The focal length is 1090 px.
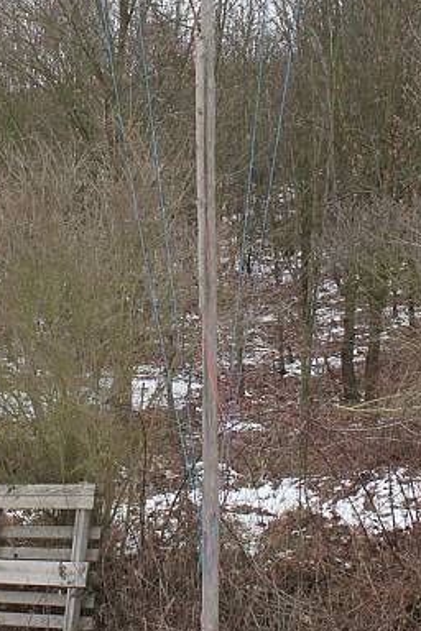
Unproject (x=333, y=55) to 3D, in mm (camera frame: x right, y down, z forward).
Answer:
(2004, -4249, 17680)

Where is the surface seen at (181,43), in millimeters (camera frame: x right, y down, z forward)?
(-485, -4656, 18429)

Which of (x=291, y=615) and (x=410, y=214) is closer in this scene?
(x=291, y=615)

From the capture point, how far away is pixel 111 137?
16767mm

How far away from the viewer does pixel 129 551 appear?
10.7m

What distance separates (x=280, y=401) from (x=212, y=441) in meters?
7.29

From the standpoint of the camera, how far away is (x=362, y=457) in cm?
1043

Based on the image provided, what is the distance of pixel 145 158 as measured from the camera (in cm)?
1426

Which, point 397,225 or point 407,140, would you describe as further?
point 407,140

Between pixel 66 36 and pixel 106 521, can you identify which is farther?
pixel 66 36

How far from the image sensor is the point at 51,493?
33.5ft

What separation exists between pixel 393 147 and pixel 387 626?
9.99 meters

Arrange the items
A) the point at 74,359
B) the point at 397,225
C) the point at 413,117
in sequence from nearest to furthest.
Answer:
the point at 74,359
the point at 397,225
the point at 413,117

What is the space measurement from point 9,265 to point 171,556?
3582mm

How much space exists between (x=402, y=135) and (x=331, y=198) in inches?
59.8

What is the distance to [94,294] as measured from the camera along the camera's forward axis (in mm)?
11642

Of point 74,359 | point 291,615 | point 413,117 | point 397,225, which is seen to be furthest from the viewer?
point 413,117

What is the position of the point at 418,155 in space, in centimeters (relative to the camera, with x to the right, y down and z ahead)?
(333, -257, 1756)

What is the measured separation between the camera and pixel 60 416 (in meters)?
11.2

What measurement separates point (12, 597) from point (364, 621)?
3092 mm

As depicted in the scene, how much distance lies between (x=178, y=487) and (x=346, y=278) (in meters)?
7.00

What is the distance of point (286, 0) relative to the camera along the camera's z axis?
19.2 meters

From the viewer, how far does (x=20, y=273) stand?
11.7 metres
